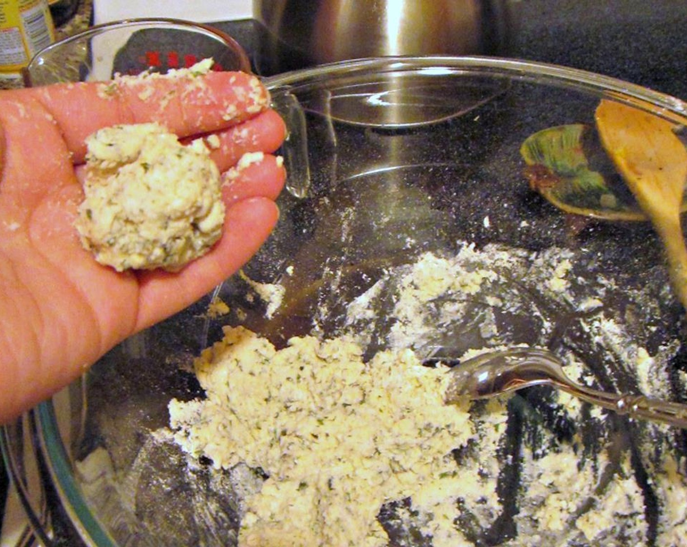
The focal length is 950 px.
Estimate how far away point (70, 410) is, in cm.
27.2
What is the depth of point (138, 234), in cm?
25.9
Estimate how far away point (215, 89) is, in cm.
28.1
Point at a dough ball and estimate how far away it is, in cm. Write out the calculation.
Location: (148, 199)
Edges: (96, 131), (193, 258)
Size in pixels = √((193 − 96)² + (258 − 131)²) = 160 px
Physical size ≈ 4.4 cm
Distance from the camera = focal length × physical size / size in pixels = 950 × 4.4 / 160 = 26.1 cm
